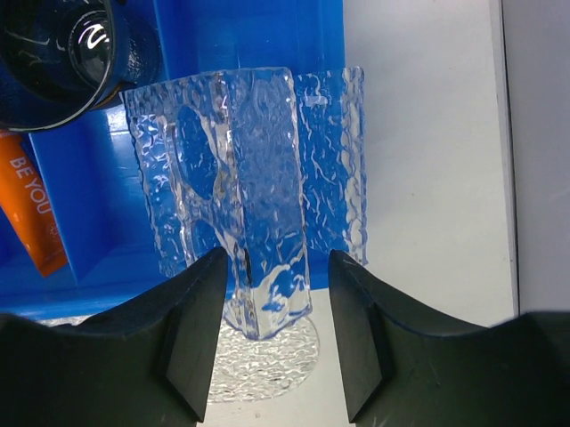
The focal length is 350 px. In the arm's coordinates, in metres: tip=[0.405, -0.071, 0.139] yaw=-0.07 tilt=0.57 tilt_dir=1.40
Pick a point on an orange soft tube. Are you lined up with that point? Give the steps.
Orange soft tube: at (24, 204)
Spot straight below the gripper: (276, 256)
Gap right in the picture ≈ -0.166 m
Gap up in the picture ≈ -0.005 m, ignoring height (the point only appears above the landing spot because of the viewpoint)
Picture right, in the arm's axes = (cos(yaw), sin(yaw)) = (cos(-0.07), sin(-0.07)) = (0.998, -0.070)
Picture up, in the arm's axes = (-sin(yaw), cos(yaw)) = (0.070, 0.998)
Move = gap right · picture right + gap up · picture up = -0.166 · (0.998, -0.070) + (-0.005) · (0.070, 0.998) = (-0.166, 0.007) m
Goal = tip + move = (0.405, -0.071) + (-0.166, 0.007) = (0.239, -0.064) m
Distance to move = √((-0.166)² + 0.007²) = 0.166 m
Lined up (within 0.02 m)? 0.166 ≥ 0.02, so no
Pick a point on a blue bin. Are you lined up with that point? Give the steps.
Blue bin: at (85, 159)
Spot straight below the gripper: (276, 256)
Gap right in the picture ≈ -0.130 m
Gap up in the picture ≈ 0.023 m
Picture right, in the arm's axes = (cos(yaw), sin(yaw)) = (cos(-0.07), sin(-0.07)) = (0.998, -0.070)
Picture up, in the arm's axes = (-sin(yaw), cos(yaw)) = (0.070, 0.998)
Move = gap right · picture right + gap up · picture up = -0.130 · (0.998, -0.070) + 0.023 · (0.070, 0.998) = (-0.128, 0.032) m
Goal = tip + move = (0.405, -0.071) + (-0.128, 0.032) = (0.277, -0.039) m
Distance to move = √((-0.128)² + 0.032²) = 0.132 m
Lined up (within 0.02 m)? 0.132 ≥ 0.02, so no
